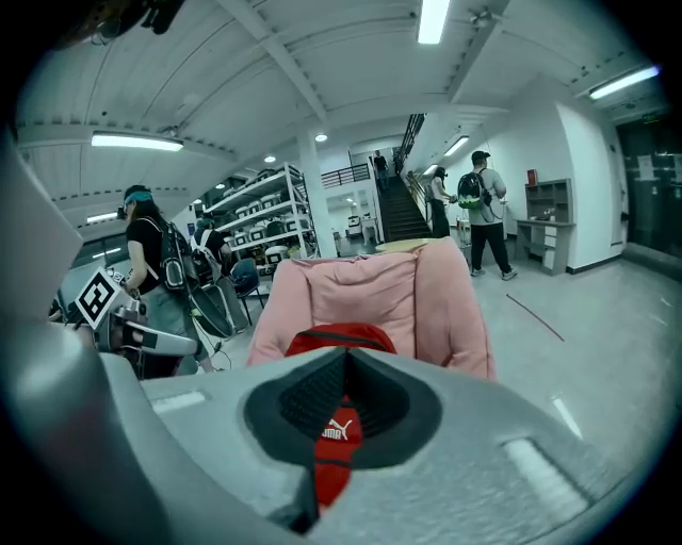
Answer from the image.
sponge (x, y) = not in frame
